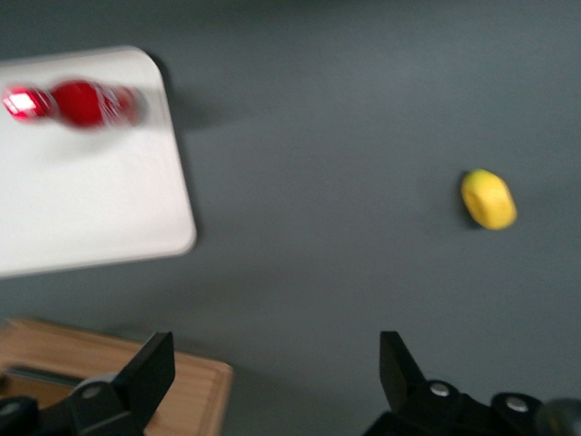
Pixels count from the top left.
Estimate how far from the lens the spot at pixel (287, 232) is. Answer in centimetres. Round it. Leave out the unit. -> 49
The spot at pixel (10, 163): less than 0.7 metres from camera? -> yes
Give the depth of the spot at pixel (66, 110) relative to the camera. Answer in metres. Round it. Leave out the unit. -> 0.31
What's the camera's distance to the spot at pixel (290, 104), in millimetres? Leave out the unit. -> 442
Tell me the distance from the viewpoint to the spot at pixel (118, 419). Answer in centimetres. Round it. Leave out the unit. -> 8
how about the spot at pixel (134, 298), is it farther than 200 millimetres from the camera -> yes
